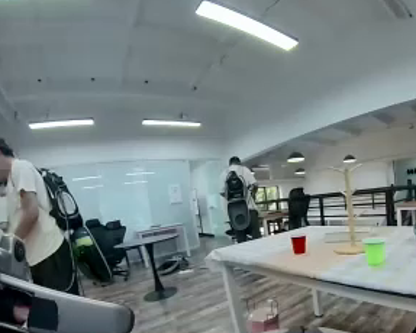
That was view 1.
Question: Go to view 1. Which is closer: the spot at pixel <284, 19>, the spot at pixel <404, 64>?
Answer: spot at pixel <404, 64>

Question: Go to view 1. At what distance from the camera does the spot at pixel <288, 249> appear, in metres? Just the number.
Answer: 0.95

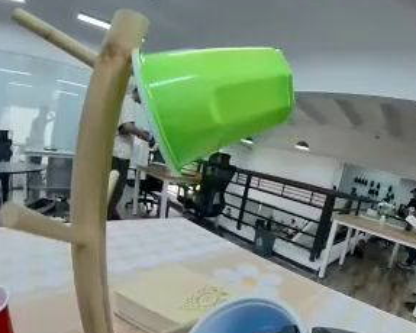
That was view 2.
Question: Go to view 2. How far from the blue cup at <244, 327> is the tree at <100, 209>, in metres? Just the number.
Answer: 0.11

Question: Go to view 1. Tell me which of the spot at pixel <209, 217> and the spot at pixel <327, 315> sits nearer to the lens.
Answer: spot at pixel <327, 315>

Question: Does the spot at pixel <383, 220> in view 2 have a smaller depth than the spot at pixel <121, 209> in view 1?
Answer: yes

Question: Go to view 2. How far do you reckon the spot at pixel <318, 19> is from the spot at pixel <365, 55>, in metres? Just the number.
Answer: 1.00

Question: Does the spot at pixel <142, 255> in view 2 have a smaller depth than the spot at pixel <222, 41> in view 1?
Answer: yes

